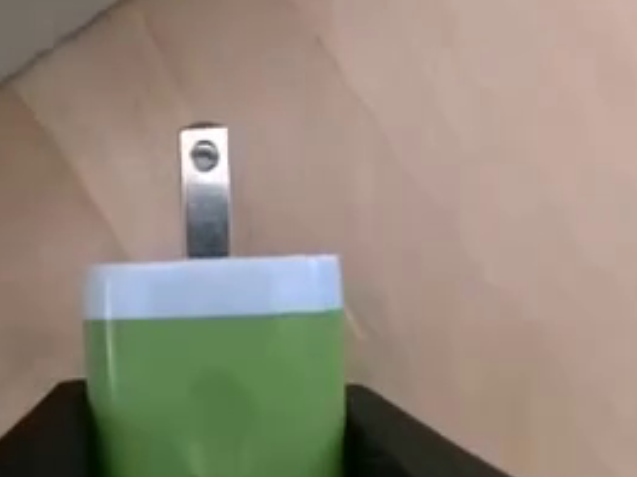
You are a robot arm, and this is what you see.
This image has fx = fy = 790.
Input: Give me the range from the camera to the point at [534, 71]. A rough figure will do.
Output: Maybe 0.14 metres.
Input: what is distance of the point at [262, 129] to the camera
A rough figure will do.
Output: That's 0.13 metres.
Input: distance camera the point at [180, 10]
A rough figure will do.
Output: The point at [180, 10] sits about 0.13 metres away.
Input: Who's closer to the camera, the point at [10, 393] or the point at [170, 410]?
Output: The point at [170, 410] is closest.
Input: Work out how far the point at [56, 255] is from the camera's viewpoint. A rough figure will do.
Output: 0.13 metres, roughly.
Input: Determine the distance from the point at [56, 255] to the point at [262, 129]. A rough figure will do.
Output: Around 0.04 metres, point to point.
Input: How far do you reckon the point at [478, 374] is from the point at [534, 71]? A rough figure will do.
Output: Best guess: 0.05 metres.
